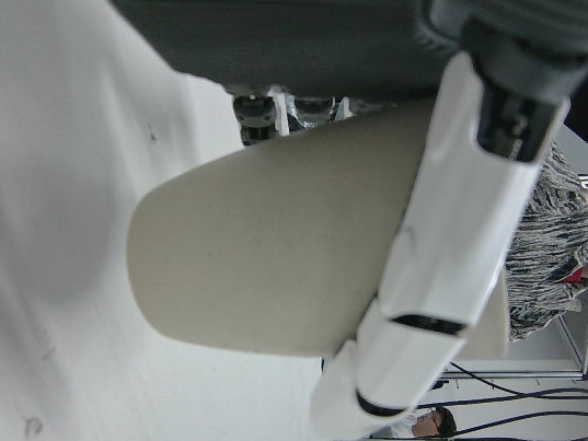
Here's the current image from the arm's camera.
How far is pixel column 298, row 260 from me, looking through this camera? (Unit: m)
Somewhere near 0.114 m.

Estimate the distance between the camera and pixel column 173, row 384. (Unit: m)
That's 0.263 m.

how far past pixel column 475, row 59 is pixel column 345, row 148, depth-wise
(Unit: m)
Around 0.041 m deeper.

From the camera, how far is pixel column 13, row 92? (Unit: m)
Roughly 0.164 m from the viewpoint.

Tell me if pixel column 491, row 238 is beyond 0.05 m from the camera. Yes or no?
yes

